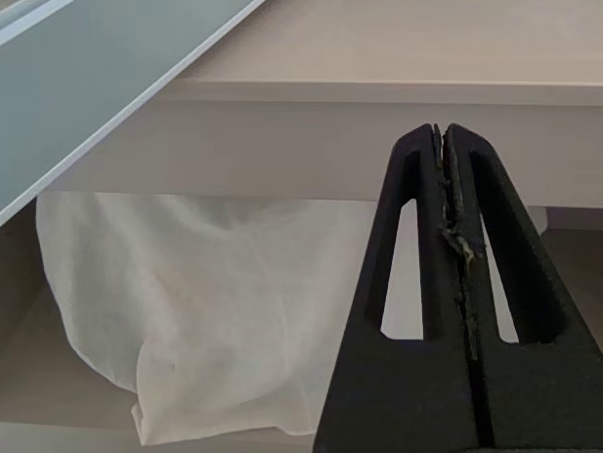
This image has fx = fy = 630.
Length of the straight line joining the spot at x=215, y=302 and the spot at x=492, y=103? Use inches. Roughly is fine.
~17 in
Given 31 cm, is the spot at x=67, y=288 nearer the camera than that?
No
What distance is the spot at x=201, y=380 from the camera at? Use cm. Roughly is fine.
~77 cm
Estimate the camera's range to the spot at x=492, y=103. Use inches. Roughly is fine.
~14 in
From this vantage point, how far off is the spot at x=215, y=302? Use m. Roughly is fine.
~0.71 m
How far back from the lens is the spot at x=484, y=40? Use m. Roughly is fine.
~0.37 m
